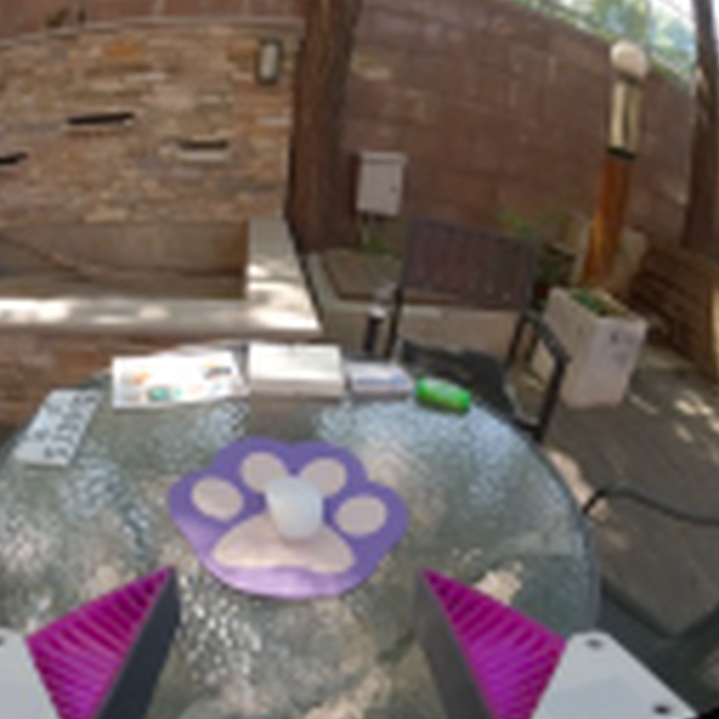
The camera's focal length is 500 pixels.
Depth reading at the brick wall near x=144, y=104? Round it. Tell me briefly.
Measured from the camera, the brick wall near x=144, y=104 is 274 cm away.
